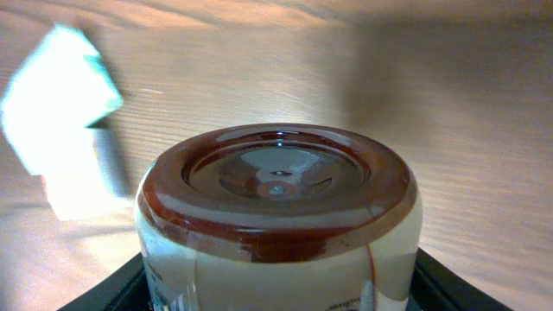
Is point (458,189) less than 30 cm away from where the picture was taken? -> Yes.
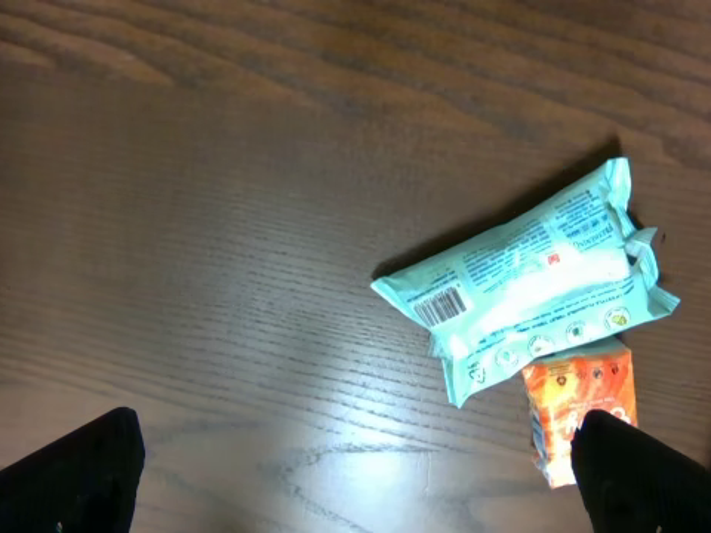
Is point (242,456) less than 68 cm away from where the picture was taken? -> Yes.
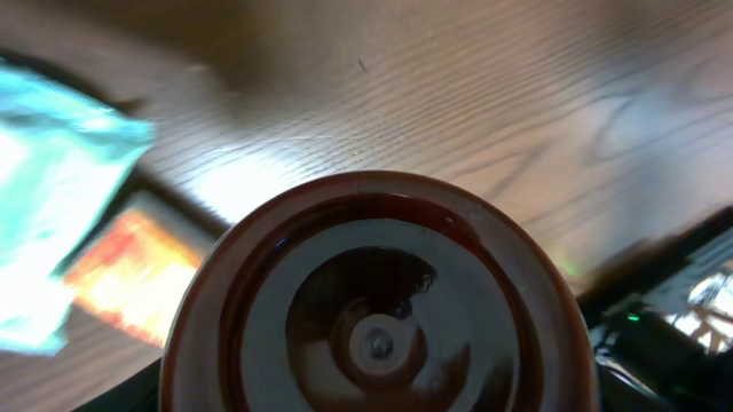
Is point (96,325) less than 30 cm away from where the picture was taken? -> Yes.
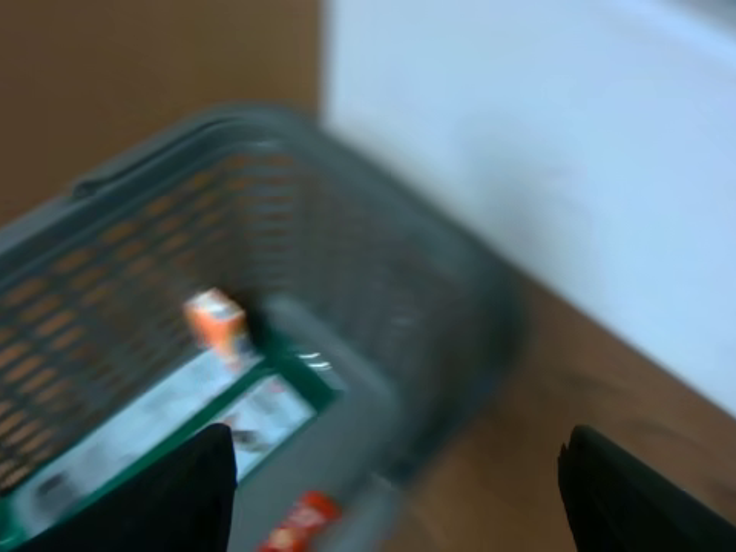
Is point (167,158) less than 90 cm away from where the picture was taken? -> Yes.
